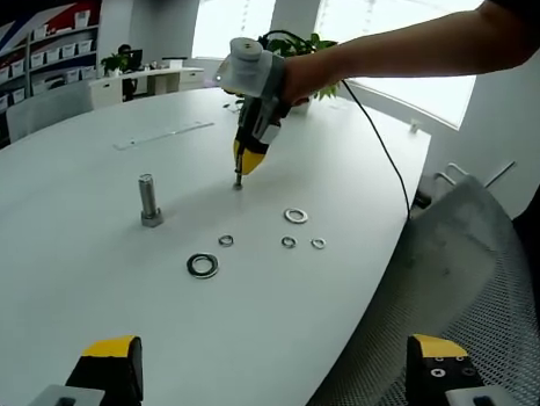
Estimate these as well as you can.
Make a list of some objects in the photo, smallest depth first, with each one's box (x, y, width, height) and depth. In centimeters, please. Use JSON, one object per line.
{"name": "large metal bolt", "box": [139, 174, 24, 53], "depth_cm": 29.2}
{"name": "green potted plant", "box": [268, 32, 69, 81], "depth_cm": 76.7}
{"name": "white desk", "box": [89, 67, 115, 42], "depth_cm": 183.1}
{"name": "green potted plant", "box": [100, 53, 27, 24], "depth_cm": 203.1}

